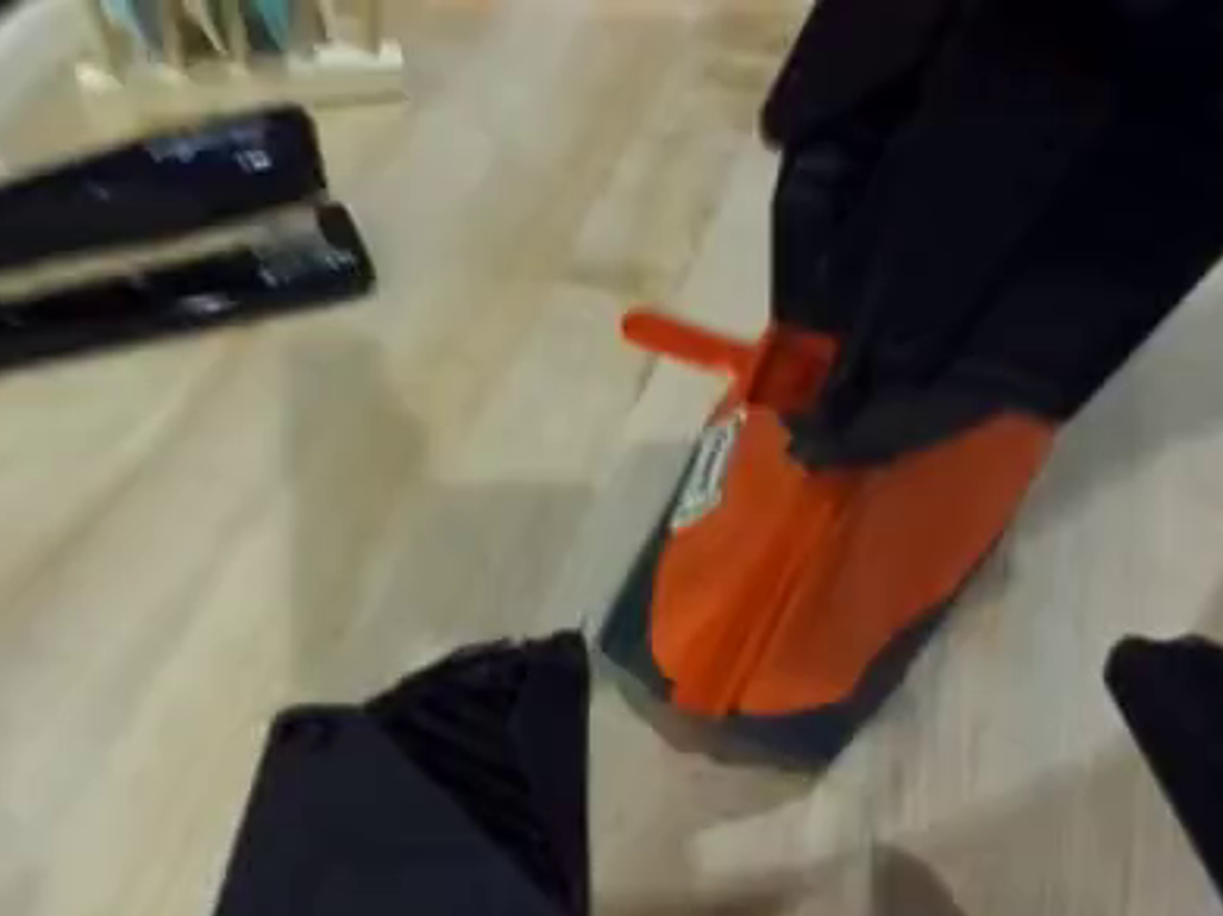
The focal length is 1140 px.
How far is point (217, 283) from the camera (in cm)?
39.0
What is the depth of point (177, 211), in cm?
35.9
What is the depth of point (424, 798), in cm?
12.3
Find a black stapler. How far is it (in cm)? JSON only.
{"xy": [180, 233], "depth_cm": 36.7}
